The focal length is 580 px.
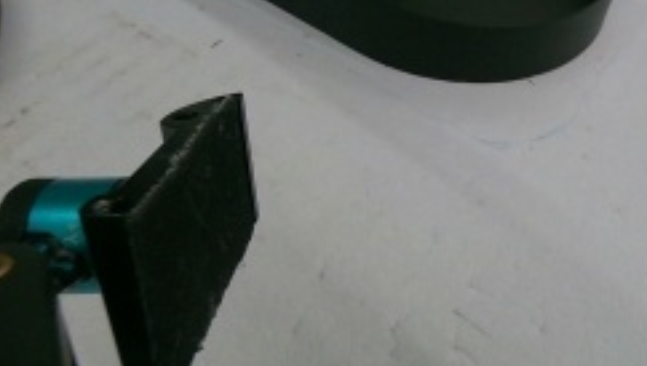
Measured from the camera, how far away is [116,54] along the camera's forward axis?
0.243 m

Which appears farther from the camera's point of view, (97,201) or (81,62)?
(81,62)

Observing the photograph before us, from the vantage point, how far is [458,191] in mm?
197

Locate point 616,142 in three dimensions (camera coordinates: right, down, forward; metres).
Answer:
(0.112, -0.015, 0.208)

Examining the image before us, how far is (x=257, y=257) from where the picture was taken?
0.183m

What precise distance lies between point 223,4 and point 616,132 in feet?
0.578

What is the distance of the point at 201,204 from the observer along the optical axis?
95 millimetres

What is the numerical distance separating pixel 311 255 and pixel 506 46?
0.360 feet

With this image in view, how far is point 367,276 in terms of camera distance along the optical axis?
0.583 feet

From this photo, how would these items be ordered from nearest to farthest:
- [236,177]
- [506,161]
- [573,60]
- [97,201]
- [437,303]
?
[97,201] → [236,177] → [437,303] → [506,161] → [573,60]

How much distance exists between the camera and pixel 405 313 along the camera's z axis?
17.0cm

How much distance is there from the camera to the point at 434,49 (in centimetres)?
22.1

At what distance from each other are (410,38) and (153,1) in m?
0.118

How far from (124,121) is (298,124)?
0.202 feet

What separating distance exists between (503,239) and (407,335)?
47 millimetres

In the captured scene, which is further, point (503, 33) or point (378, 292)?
point (503, 33)

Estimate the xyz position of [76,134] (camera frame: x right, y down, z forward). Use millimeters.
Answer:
(-85, -17, 217)

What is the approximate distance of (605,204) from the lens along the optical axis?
191mm

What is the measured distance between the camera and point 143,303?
79 mm

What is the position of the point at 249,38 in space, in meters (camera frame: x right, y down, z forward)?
(-0.030, -0.061, 0.249)

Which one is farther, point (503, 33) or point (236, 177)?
point (503, 33)

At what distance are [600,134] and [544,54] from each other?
0.131 feet

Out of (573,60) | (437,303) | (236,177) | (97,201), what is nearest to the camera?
(97,201)
